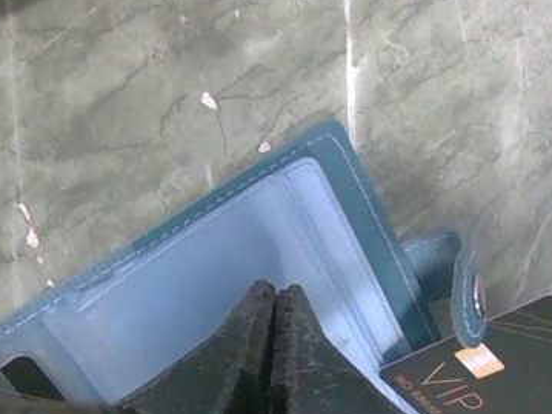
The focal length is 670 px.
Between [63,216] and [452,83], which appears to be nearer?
[63,216]

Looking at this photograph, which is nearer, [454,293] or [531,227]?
[454,293]

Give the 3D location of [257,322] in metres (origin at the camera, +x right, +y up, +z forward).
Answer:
(-0.003, -0.020, 0.116)

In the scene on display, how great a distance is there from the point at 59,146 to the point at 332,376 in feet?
0.277

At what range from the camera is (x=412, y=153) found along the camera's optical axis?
0.177 m

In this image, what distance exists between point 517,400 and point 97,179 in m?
0.113

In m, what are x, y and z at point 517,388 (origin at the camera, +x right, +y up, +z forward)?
(0.059, -0.044, 0.159)

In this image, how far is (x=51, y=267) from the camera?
0.489 ft

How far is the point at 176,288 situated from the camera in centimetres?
15.9

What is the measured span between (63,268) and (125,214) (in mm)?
18

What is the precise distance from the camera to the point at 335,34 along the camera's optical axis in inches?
6.43

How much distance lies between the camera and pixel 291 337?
0.107 m

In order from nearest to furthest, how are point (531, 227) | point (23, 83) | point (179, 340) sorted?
point (23, 83), point (179, 340), point (531, 227)

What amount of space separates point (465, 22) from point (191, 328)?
10.7 cm

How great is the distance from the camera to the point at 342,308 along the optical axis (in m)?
0.174

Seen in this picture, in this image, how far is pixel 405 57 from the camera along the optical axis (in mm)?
171

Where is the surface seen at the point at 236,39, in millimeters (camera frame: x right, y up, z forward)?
(-9, 39, 155)

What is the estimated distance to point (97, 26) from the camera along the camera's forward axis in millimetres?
144

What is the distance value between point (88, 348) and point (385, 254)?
7.7cm

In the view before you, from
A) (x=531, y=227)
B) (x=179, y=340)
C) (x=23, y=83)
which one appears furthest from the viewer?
(x=531, y=227)

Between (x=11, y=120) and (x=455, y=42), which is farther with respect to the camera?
(x=455, y=42)

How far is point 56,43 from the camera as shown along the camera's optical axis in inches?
5.56

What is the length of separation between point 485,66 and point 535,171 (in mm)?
37
